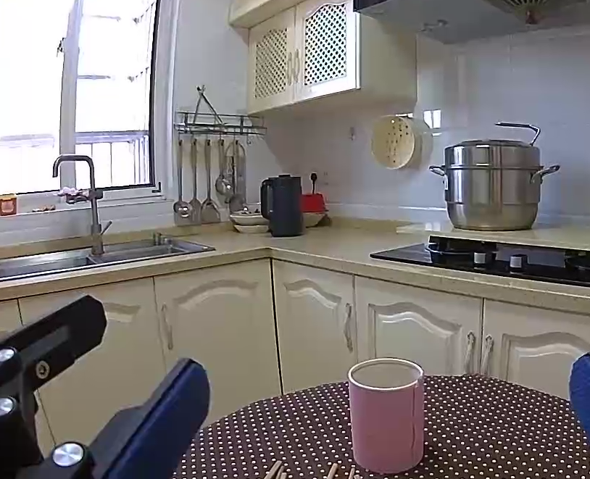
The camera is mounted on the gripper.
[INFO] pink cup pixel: [385, 417]
